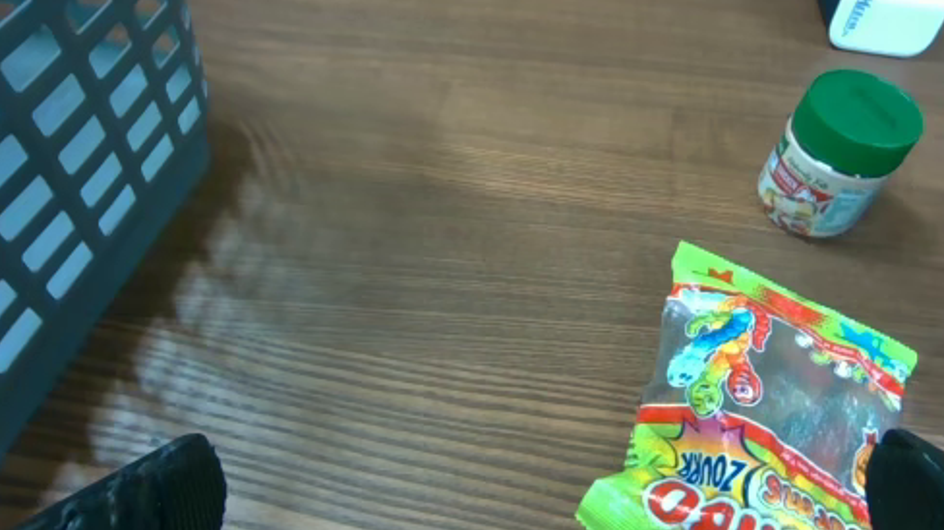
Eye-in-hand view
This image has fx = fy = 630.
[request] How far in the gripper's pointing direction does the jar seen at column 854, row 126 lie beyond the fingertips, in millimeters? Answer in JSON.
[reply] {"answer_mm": 262}
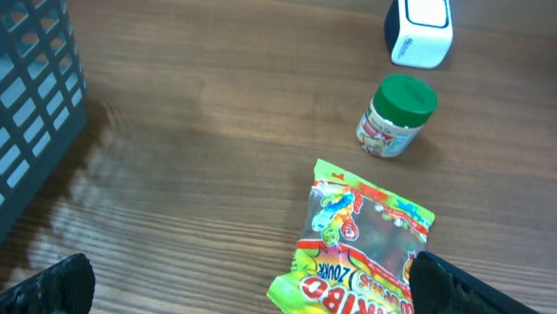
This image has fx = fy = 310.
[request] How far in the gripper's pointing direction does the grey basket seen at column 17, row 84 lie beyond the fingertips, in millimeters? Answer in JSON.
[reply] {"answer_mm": 182}
